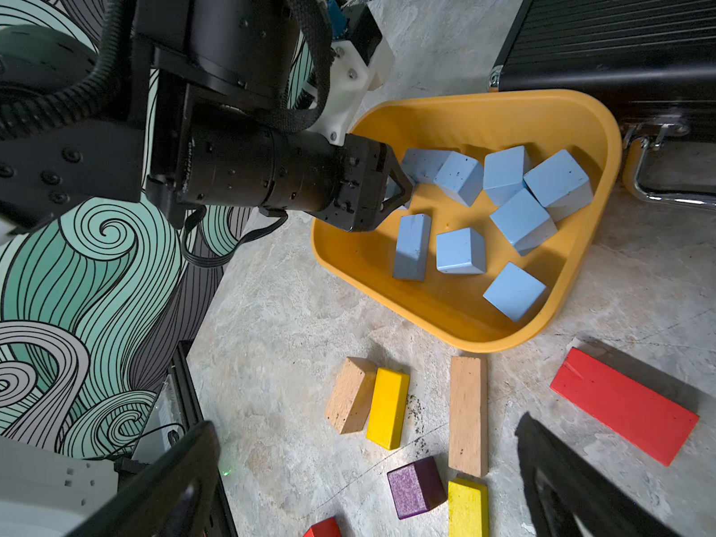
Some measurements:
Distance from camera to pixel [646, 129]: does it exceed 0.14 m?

Yep.

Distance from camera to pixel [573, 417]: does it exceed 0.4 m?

Nope.

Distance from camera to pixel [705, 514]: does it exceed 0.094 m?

Yep.

